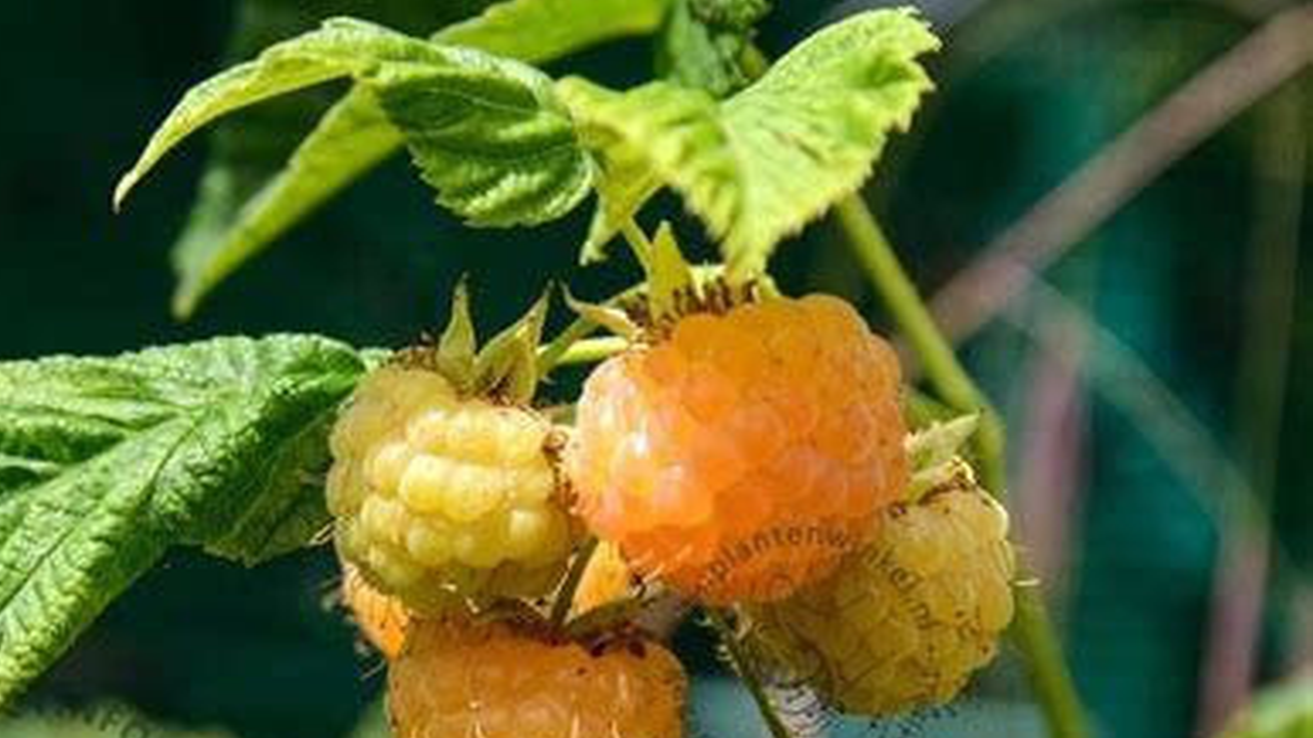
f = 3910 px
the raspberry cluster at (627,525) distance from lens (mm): 231
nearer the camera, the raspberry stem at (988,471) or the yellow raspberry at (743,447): yellow raspberry
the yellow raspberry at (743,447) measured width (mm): 20
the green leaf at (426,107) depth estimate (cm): 24
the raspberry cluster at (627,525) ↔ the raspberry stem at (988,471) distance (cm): 5
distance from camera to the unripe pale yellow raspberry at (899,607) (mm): 241
